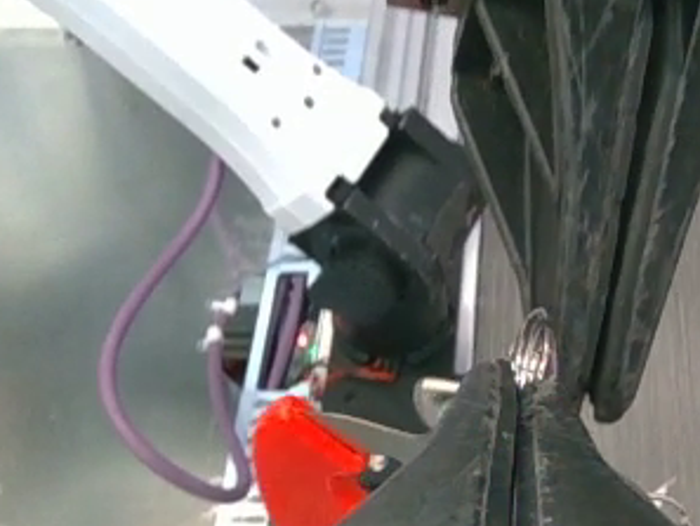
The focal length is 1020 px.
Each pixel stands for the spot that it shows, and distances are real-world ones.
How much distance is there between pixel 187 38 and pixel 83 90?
1.064ft

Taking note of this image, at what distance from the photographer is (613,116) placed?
15.6cm

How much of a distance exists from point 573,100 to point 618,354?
0.139ft

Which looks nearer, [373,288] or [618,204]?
[618,204]

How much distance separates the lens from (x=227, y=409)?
0.579m

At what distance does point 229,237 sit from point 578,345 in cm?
50.2

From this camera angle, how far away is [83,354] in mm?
618

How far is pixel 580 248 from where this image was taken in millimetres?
160

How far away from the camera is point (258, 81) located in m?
0.455

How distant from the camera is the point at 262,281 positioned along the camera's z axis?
0.629 meters

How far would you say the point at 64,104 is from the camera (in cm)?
74.2

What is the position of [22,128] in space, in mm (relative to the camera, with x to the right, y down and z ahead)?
(-214, -90, 734)

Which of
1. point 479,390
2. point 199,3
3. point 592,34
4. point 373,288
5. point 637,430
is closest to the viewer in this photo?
point 479,390

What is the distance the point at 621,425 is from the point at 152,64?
29.5 centimetres

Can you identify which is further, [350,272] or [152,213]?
[152,213]

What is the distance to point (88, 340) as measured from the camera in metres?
0.623

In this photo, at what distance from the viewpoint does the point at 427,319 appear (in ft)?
1.730

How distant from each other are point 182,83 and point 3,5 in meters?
0.419

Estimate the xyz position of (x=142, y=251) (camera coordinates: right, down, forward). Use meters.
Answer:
(-0.123, -0.007, 0.656)

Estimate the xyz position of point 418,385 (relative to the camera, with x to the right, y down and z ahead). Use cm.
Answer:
(3.8, 6.6, 55.1)

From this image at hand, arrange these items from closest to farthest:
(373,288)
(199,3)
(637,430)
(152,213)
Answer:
(199,3)
(373,288)
(637,430)
(152,213)

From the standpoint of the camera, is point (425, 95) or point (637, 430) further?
point (425, 95)

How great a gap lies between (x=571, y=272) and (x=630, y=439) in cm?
39.4
